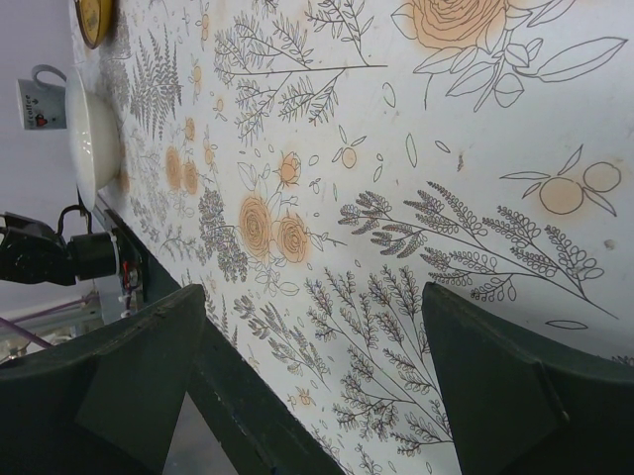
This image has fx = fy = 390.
1. distance from camera to the surface at (x=156, y=332)?
a. 10.3 centimeters b. 15.8 centimeters
a
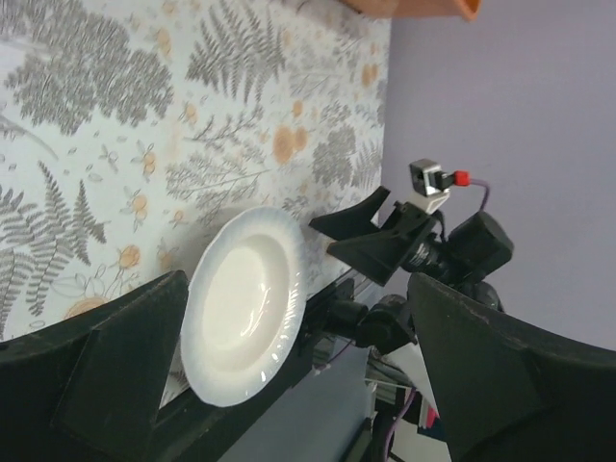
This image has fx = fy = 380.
2. distance from camera to the surface at (x=252, y=265)?
a. 23.0 centimeters b. 44.0 centimeters
b
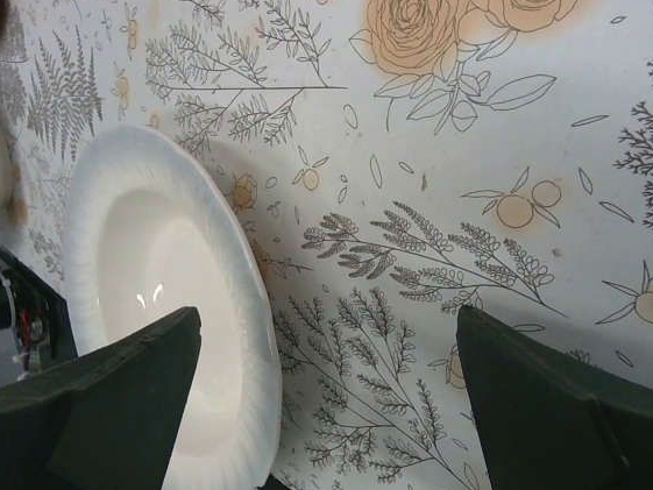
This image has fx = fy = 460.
3. distance from camera to the surface at (x=400, y=105)?
a. 30.6 centimeters b. 16.7 centimeters
b
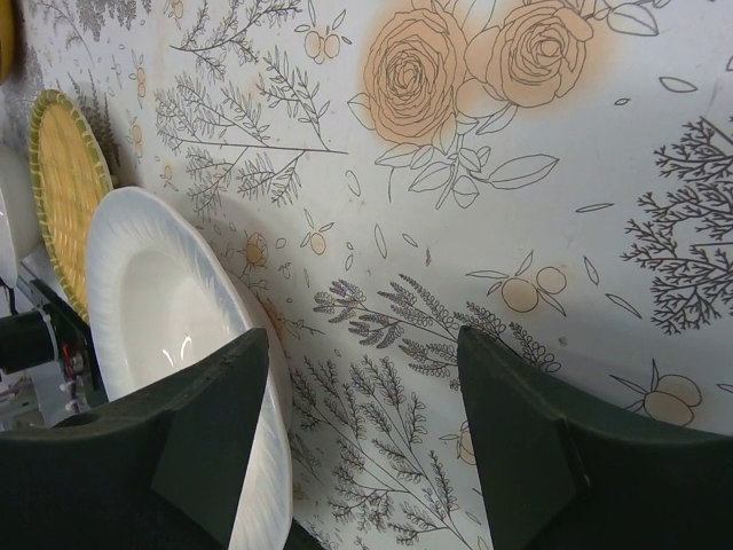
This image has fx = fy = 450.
4. distance from camera to the surface at (x=589, y=421)?
a. 7.3 centimeters b. 15.2 centimeters
a
